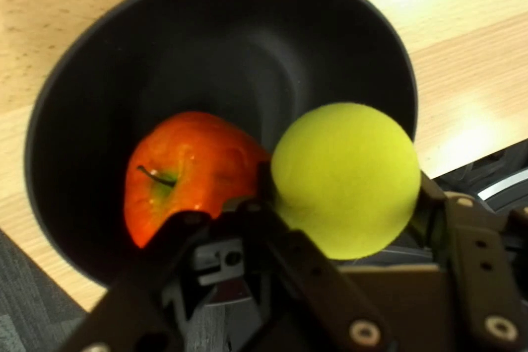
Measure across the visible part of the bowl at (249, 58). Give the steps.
True size ≈ 14.6 cm
Edges: (26, 185), (382, 15)
Size in pixels = sqrt((382 - 26)^2 + (185 - 15)^2) = 395 px
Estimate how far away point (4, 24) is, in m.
0.154
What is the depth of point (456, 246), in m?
0.093
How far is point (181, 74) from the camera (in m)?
0.182
